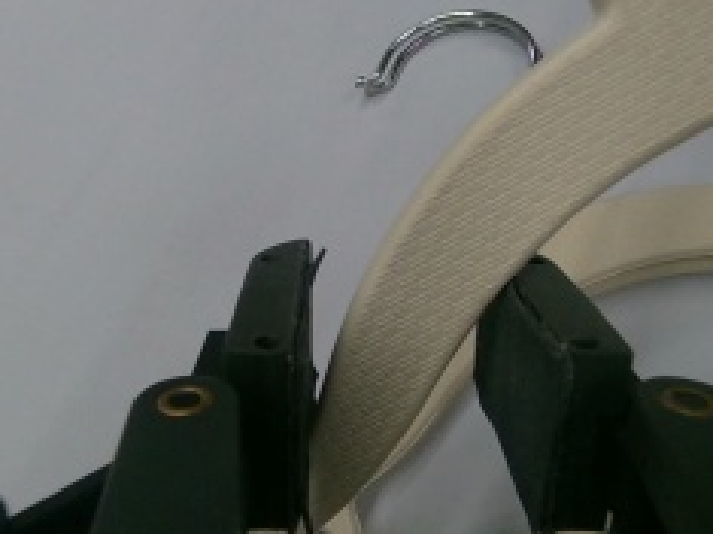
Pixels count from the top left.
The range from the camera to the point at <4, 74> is 26 centimeters.
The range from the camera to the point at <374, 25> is 22 centimeters.
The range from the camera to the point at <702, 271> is 16 centimeters.
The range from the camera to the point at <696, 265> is 16 centimeters.
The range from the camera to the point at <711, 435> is 7 centimeters.
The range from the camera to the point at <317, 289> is 18 centimeters.
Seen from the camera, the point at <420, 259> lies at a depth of 8 centimeters.
